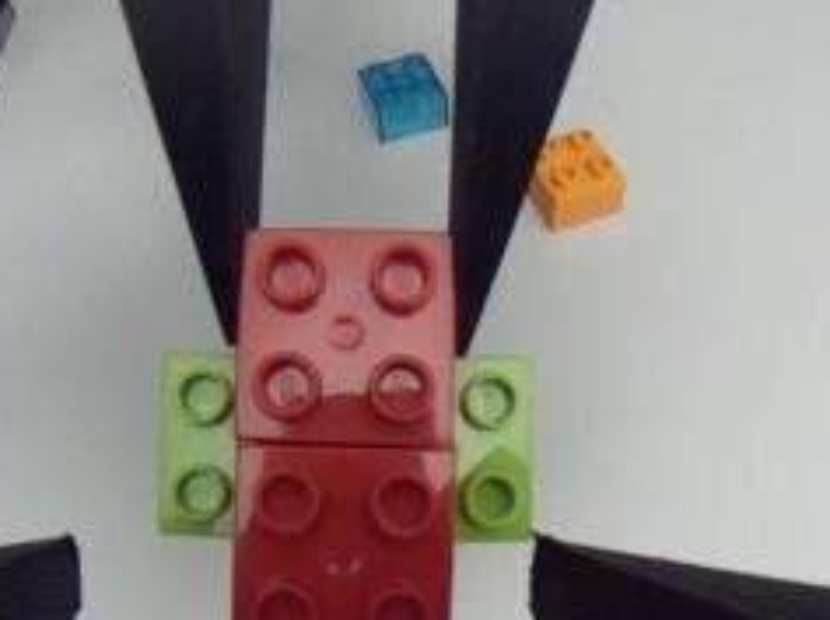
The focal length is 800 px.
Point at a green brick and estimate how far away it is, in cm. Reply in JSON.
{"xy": [194, 373], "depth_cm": 12.2}
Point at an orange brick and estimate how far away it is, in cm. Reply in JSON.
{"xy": [576, 176], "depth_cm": 28.1}
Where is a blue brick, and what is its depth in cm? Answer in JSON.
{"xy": [404, 99], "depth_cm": 32.1}
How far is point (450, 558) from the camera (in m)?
0.109
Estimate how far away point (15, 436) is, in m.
0.285
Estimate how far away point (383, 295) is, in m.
0.110
